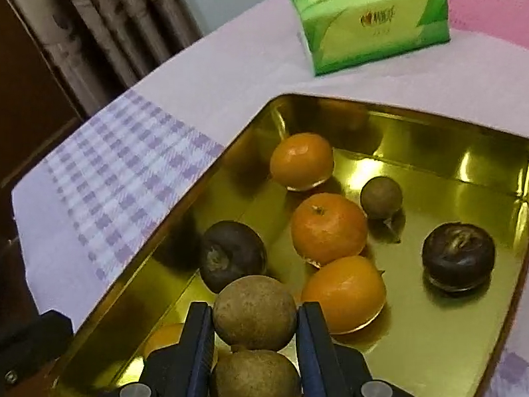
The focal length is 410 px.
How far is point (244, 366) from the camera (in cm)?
10.2
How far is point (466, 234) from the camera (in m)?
0.18
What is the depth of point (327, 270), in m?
0.19
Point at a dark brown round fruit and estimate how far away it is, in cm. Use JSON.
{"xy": [456, 252], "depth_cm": 17.7}
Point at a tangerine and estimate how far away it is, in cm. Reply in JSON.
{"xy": [327, 225], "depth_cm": 20.4}
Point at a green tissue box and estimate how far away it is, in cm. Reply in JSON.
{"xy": [383, 8], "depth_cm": 29.9}
